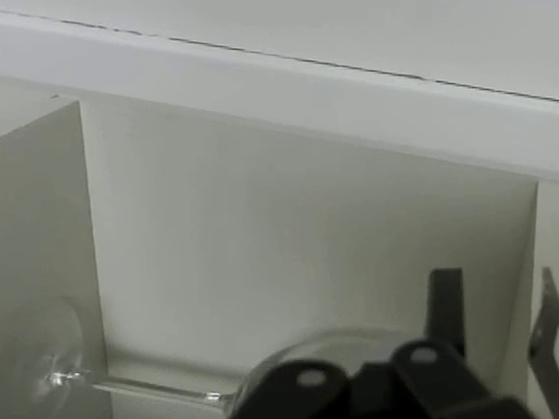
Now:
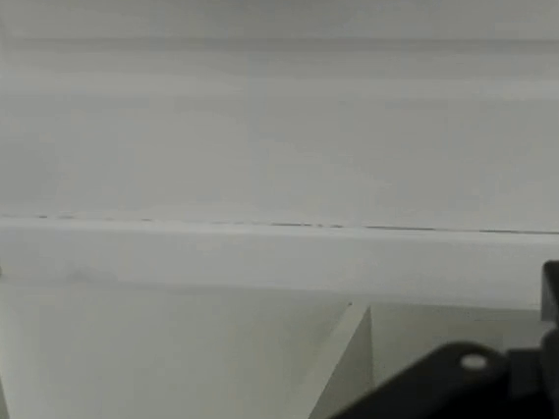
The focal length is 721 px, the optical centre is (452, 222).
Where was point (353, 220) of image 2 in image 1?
[154, 28]
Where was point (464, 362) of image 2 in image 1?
on the gripper
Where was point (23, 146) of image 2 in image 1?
out of view
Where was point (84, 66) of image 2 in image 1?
out of view
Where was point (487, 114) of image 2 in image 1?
out of view
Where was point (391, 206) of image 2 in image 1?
[196, 17]
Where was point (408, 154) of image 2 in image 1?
out of view
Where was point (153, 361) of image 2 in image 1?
out of view
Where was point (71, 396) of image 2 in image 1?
out of view
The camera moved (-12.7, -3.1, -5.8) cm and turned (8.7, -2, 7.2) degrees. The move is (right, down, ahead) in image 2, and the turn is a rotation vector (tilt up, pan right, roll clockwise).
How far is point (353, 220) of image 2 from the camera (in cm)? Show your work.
Match in image 1: (154, 28)
Lens distortion: small
With the camera's turn undone = (154, 28) rotated by (-8.7, 2, -7.2) degrees = (176, 179)
Parallax in x = 176 - 353 = -177 px
Pixels from centre = 176 - 452 = -276 px
Depth = (focal length * move right - pixels from centre * move ahead) / parallax = (721 * (-12.7) - (-276) * (-5.8)) / (-177) = (-9156.7 - 1600.8) / (-177) = -10757.5 / (-177) = 60.8 cm
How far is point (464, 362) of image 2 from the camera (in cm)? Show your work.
Match in image 1: it moves with the camera, so can't triangulate
Estimated depth: about 11.9 cm
